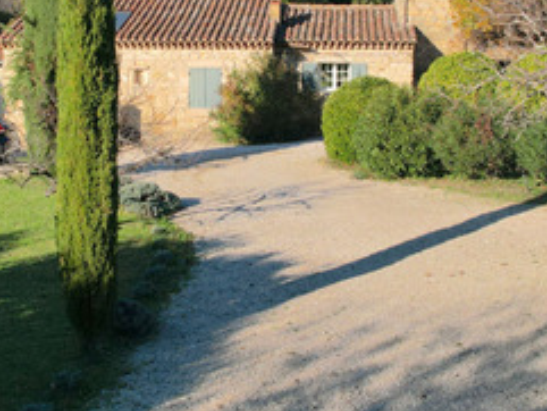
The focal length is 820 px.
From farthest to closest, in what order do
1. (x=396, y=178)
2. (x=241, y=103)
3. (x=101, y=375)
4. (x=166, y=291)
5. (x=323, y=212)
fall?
1. (x=241, y=103)
2. (x=396, y=178)
3. (x=323, y=212)
4. (x=166, y=291)
5. (x=101, y=375)

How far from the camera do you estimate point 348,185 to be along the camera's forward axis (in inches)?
649

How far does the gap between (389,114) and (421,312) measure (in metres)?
8.36

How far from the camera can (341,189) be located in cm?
1601

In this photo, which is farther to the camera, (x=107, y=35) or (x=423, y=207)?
(x=423, y=207)

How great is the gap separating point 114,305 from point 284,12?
19.5 m

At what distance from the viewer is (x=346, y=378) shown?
709 centimetres

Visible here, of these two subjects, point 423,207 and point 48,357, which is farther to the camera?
point 423,207

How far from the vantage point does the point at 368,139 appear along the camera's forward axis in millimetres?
16768

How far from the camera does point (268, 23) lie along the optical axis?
2429cm

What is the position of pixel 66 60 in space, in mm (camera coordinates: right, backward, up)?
(-2009, -7786, 1413)

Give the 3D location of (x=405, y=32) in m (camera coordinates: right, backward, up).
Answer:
(3.92, -24.61, 5.22)

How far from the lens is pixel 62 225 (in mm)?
7813

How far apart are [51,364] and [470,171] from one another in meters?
10.6

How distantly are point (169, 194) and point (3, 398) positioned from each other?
27.6 ft

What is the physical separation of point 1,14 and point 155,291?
2799cm

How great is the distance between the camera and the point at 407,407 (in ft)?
21.4

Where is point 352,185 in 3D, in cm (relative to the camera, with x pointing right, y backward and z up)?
(154, -1647, 44)

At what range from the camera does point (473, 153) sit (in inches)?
622

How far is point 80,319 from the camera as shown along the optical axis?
7.80 meters

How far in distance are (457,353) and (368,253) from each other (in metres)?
3.71

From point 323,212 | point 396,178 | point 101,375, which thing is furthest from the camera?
point 396,178

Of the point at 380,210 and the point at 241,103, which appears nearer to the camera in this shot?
the point at 380,210
